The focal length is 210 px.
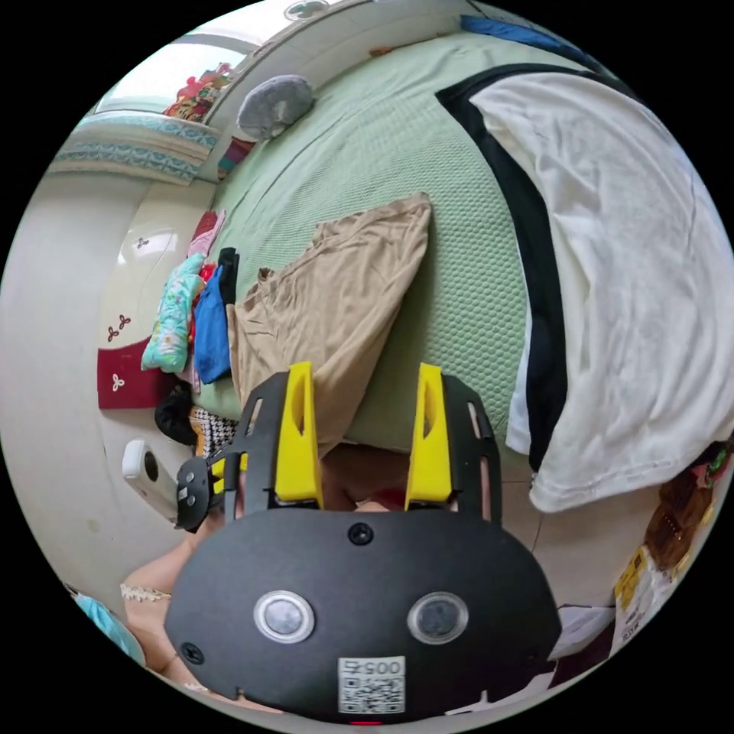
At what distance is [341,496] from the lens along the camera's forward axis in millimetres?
319

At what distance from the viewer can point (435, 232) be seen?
7.47 inches

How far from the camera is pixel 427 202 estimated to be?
7.28 inches

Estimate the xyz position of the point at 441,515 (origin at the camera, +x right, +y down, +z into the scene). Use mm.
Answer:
(19, 39, 48)

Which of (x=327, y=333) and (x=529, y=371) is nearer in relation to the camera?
(x=529, y=371)

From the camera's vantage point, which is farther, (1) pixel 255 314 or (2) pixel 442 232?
(1) pixel 255 314

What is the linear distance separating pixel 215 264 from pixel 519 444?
1.12m

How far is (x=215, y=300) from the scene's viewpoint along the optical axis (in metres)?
0.47

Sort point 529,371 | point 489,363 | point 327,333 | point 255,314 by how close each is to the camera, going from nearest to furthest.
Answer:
point 529,371 → point 489,363 → point 327,333 → point 255,314

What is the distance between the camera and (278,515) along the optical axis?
4.6cm

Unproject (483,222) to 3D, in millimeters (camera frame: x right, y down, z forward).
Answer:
(111, -144, 160)

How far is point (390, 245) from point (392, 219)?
0.04 metres

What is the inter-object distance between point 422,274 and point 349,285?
100mm

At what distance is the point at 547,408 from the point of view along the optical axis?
0.10 m

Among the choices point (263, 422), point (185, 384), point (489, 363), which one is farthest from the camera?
point (185, 384)

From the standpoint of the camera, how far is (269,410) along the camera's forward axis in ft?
0.27

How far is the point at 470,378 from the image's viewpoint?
179 millimetres

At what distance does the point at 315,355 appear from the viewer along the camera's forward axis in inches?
11.66

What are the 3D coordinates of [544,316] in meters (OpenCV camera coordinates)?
(0.116, -0.036, 0.110)

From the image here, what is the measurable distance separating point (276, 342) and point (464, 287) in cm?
32.8

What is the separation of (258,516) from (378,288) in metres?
0.23

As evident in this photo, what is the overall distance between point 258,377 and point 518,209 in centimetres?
47.5

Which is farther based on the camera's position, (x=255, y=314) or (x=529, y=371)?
(x=255, y=314)
